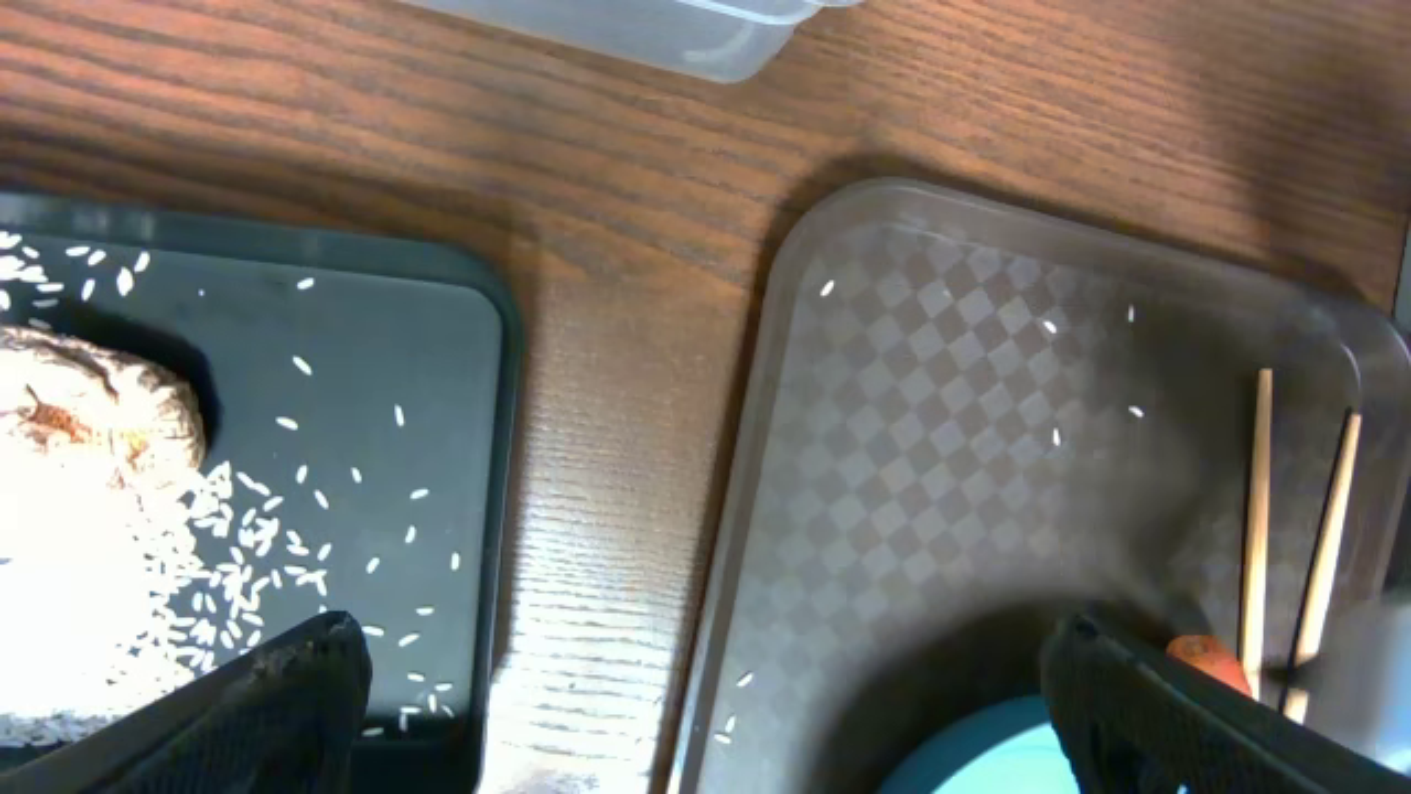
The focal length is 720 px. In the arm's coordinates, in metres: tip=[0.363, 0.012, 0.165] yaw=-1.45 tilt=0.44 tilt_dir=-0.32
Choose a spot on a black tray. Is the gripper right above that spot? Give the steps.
Black tray: pixel (404, 331)
Spot straight below the gripper: (616, 459)
Gap right in the picture ≈ -0.074 m
Gap up in the picture ≈ 0.046 m
Picture right, in the arm's axes = (cos(yaw), sin(yaw)) = (cos(-1.45), sin(-1.45)) = (0.121, -0.993)
Picture up, in the arm's axes = (-sin(yaw), cos(yaw)) = (0.993, 0.121)
Move = gap right × picture right + gap up × picture up = -0.074 × (0.121, -0.993) + 0.046 × (0.993, 0.121) = (0.037, 0.079) m
New position = tip + move = (0.363, 0.012) + (0.037, 0.079) = (0.400, 0.091) m
Length of the move = √(0.037² + 0.079²) = 0.087 m
Lined up (within 0.02 m)? 0.087 ≥ 0.02, so no
